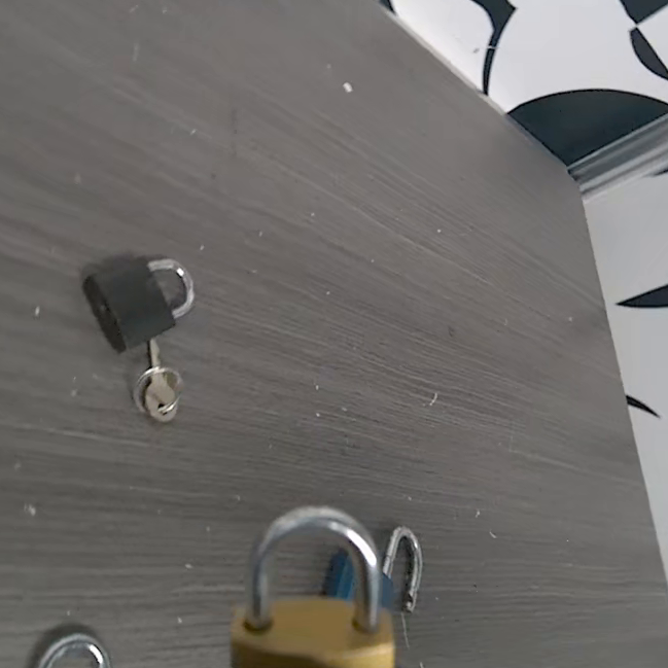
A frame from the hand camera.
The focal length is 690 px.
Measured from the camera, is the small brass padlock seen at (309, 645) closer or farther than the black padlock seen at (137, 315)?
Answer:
closer
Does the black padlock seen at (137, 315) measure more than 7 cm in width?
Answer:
nope
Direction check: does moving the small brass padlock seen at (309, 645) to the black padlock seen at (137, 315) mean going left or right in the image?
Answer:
left
